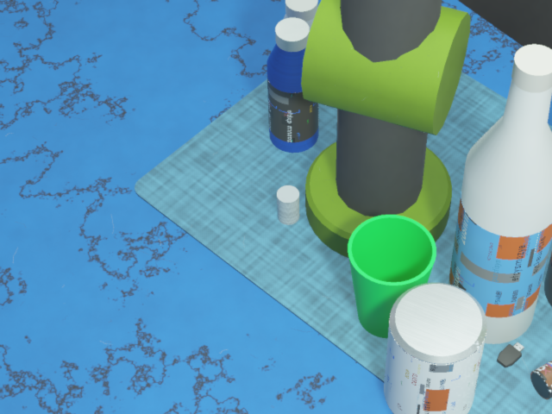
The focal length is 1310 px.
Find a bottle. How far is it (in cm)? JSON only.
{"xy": [509, 203], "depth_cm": 96.4}
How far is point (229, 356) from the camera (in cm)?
111.0
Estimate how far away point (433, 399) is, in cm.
101.7
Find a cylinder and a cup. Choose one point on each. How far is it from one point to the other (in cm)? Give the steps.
Cylinder: at (288, 204), depth ≈ 117.1 cm
Cup: at (387, 261), depth ≈ 111.6 cm
Offset across the image ≈ 9.7 cm
Depth offset = 117.1 − 111.6 = 5.5 cm
Total distance = √(offset across the image² + depth offset²) = √(9.7² + 5.5²) = 11.2 cm
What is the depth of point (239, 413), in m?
1.076
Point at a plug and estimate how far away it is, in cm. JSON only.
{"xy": [510, 354], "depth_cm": 109.6}
